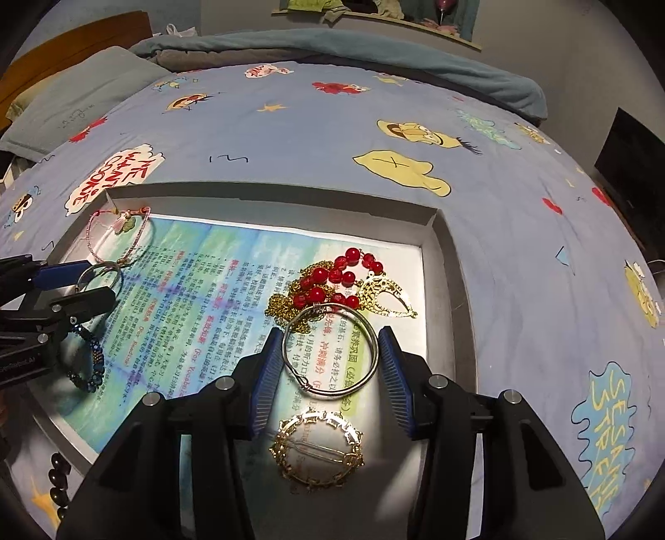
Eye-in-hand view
> Tell me the distance from the viewpoint to the spot at x=218, y=340.
A. 0.412 meters
B. 0.126 meters
C. 0.228 meters
B
> If I'm looking through this camera, how far away is the spot at x=407, y=228?
A. 0.232 meters
B. 0.158 meters
B
> If I'm looking through this camera, how far away is the spot at x=262, y=310?
A. 0.138 meters
B. 0.261 meters
C. 0.073 meters
A
> I want the one farther from the camera, the spot at x=151, y=207 or the spot at x=317, y=268.
A. the spot at x=317, y=268
B. the spot at x=151, y=207
B
> How far off is the spot at x=129, y=202 from whoever took this picture?
A. 0.086 meters
B. 0.175 meters
C. 0.060 meters
D. 0.123 meters
B
